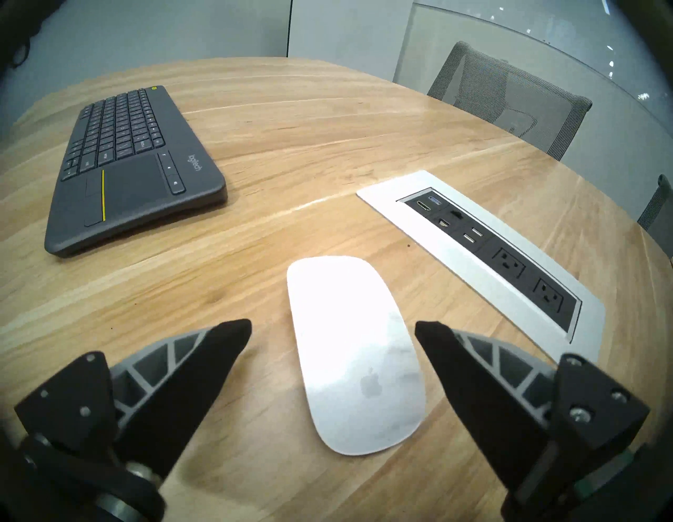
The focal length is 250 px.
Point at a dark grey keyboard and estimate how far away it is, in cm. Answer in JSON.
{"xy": [117, 127], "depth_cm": 24.1}
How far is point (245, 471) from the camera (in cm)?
9.1
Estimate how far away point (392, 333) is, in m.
0.127
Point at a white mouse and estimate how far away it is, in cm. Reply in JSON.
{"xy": [361, 370], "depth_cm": 11.3}
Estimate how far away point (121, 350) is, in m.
0.113
